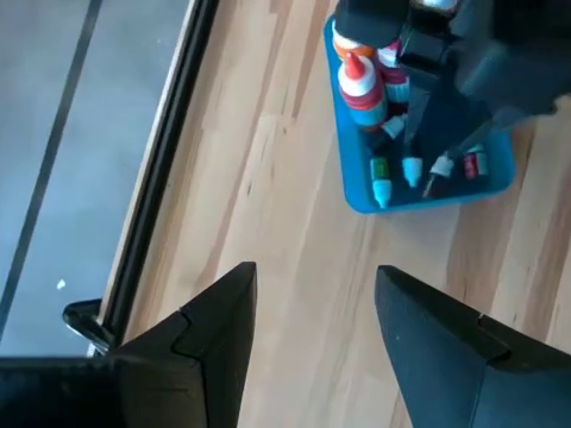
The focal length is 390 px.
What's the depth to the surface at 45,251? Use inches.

About 65.5 inches.

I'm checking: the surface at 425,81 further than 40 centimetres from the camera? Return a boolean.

False

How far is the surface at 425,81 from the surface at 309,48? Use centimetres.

About 20.5 centimetres.

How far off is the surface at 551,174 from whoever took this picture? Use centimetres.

About 32.5 centimetres.

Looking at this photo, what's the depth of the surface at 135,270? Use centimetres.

About 44.8 centimetres.

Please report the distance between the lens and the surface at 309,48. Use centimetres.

About 41.6 centimetres.

